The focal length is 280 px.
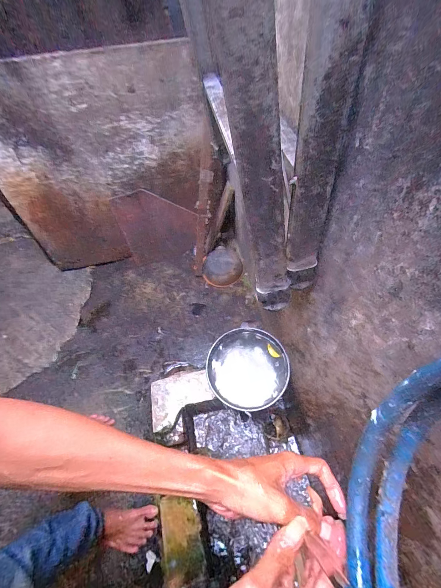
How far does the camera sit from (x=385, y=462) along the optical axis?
0.236 m

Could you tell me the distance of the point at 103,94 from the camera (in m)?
0.861

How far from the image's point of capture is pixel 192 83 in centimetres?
87.9

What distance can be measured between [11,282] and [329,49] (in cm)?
160.7

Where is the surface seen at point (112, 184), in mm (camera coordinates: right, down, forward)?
(-427, -431, 1098)

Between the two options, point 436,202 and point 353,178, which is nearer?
point 436,202

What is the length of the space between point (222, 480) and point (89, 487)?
12.3 centimetres

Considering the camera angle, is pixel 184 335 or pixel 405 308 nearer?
pixel 405 308

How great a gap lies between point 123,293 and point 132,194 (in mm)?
440

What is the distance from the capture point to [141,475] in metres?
0.262

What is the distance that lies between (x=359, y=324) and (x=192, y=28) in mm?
850

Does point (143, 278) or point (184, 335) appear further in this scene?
point (143, 278)

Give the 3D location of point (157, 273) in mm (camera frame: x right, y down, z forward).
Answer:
(-304, -98, 1332)

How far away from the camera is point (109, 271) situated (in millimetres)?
1355

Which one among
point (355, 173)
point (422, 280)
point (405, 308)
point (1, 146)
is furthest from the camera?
point (1, 146)

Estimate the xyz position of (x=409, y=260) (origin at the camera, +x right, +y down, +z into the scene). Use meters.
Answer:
(0.177, -0.031, 0.260)

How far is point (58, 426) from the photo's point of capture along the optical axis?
0.828ft

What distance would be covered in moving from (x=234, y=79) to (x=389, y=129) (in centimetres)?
14.5

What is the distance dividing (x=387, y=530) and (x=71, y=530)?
78.5cm

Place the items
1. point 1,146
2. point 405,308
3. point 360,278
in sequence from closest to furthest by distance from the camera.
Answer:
point 405,308, point 360,278, point 1,146

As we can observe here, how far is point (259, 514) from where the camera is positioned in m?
0.257

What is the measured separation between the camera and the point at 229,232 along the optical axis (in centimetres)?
128.4

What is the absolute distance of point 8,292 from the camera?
1.341 meters
